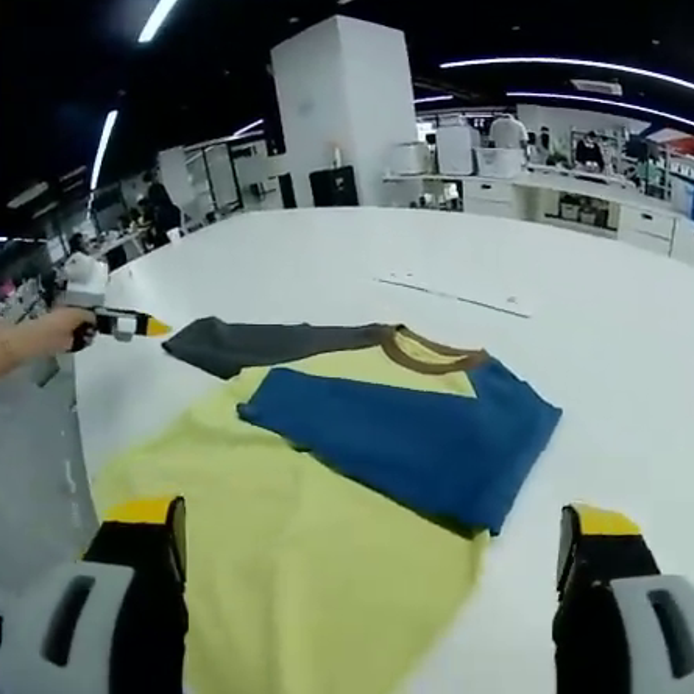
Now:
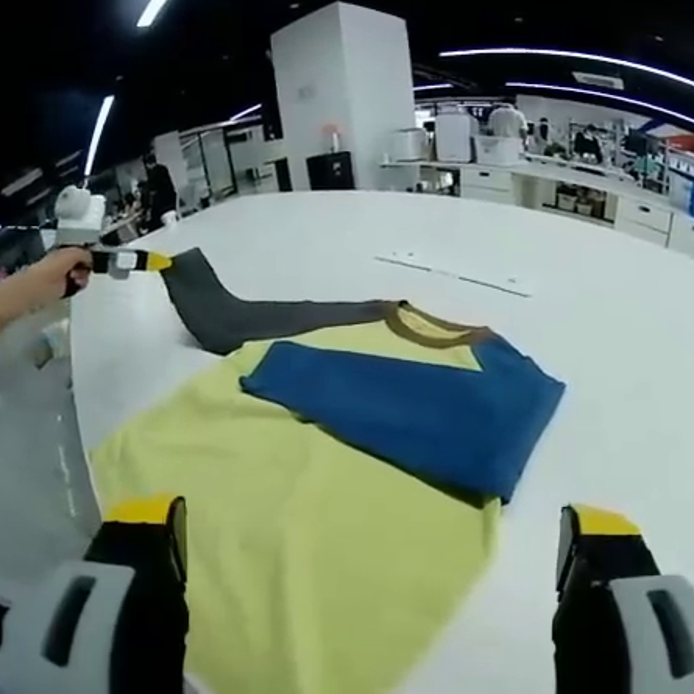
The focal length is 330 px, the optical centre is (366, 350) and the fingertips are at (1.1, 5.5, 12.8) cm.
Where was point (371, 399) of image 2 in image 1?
[364, 428]
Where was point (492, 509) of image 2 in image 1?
[481, 540]
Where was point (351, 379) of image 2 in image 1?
[346, 407]
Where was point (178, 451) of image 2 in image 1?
[177, 477]
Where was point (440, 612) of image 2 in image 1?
[425, 639]
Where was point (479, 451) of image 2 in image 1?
[470, 481]
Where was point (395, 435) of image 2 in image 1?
[387, 465]
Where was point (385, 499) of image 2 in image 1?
[376, 529]
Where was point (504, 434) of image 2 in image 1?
[497, 463]
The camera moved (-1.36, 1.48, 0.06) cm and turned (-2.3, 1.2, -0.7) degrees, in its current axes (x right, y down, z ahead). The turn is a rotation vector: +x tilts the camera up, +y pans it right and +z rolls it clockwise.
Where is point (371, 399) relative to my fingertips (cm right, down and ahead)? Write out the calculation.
Same point in image 1: (364, 428)
Lens distortion: small
Without the rotation = (364, 428) rotated by (2.3, -1.2, 0.7) degrees = (356, 414)
Disparity in x = 356 - 371 = -15 px
Pixels from centre = 356 - 366 = -10 px
Depth = (focal length · move right - pixels from centre · move ahead) / disparity = (330 · (-1.36) - (-10) · 0.06) / (-15) = (-448.8 - (-0.6)) / (-15) = -448.2 / (-15) = 29.9 cm
Right of the camera = (x - centre x) · depth / focal length = (371 - 366) · 29.9 / 330 = 0.5 cm
Down from the camera = (y - centre y) · depth / focal length = (399 - 350) · 29.9 / 330 = 4.4 cm
Offset = (right, down, depth) - fingertips = (0.5, 4.4, 29.9) - (1.1, 5.5, 12.8) = (-0.6, -1.1, 17.1) cm
If I closed now, would that point be between the fingertips? no
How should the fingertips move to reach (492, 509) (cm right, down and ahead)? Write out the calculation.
Same point in image 1: (481, 540)
Lens distortion: large, but it mostly cancels out here
Without the rotation = (481, 540) rotated by (2.3, -1.2, 0.7) degrees = (469, 523)
Disparity in x = 469 - 492 = -23 px
Pixels from centre = 469 - 366 = 103 px
Depth = (focal length · move right - pixels from centre · move ahead) / disparity = (330 · (-1.36) - 103 · 0.06) / (-23) = (-448.8 - 6.18) / (-23) = -454.98 / (-23) = 19.8 cm
Right of the camera ≈ 8.7 cm
Down from the camera ≈ 11.0 cm
Offset = (right, down, depth) - fingertips = (8.7, 11.0, 19.8) - (1.1, 5.5, 12.8) = (7.6, 5.5, 7.0) cm
If I closed now, would that point be between the fingertips? no
